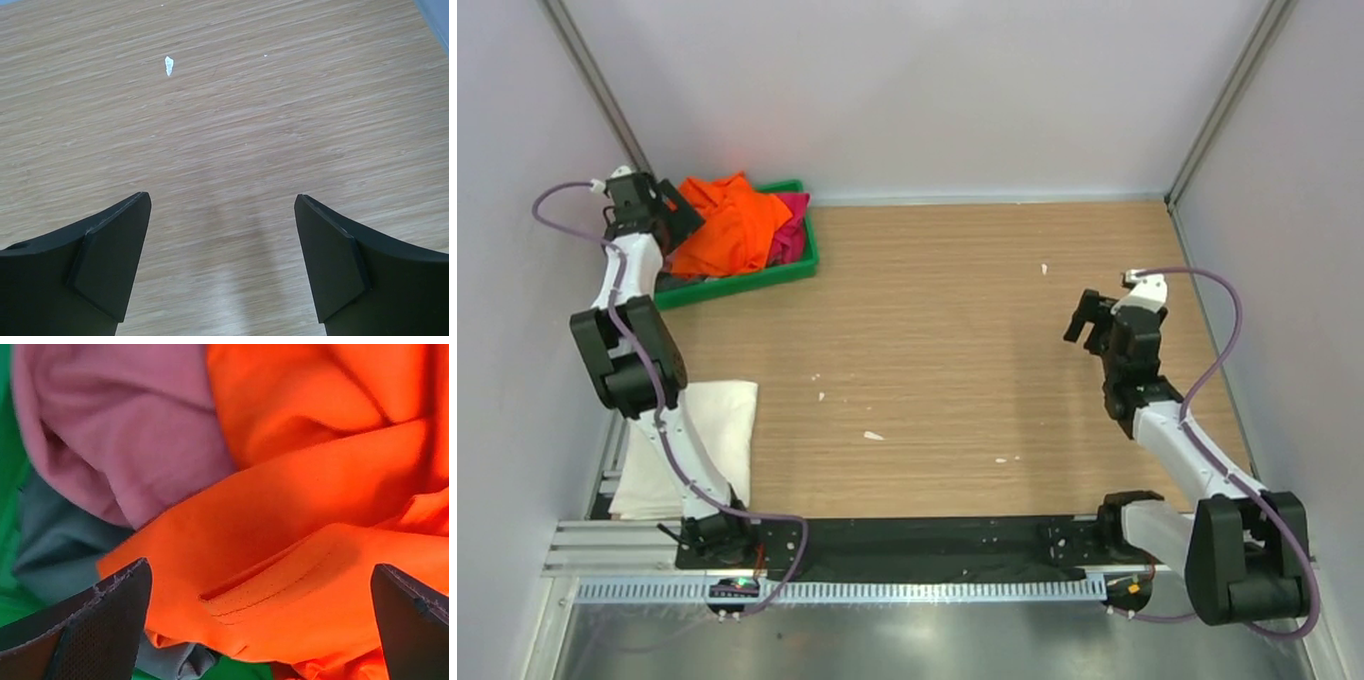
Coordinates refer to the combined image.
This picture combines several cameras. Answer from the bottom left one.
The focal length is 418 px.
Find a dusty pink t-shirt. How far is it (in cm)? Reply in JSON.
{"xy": [103, 397], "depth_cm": 19.0}
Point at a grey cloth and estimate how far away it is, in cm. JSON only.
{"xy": [61, 546], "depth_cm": 21.3}
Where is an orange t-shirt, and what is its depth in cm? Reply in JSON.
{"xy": [358, 463], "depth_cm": 18.2}
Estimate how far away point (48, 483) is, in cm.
19.5
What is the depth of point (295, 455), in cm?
17.7
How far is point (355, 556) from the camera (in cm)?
15.7
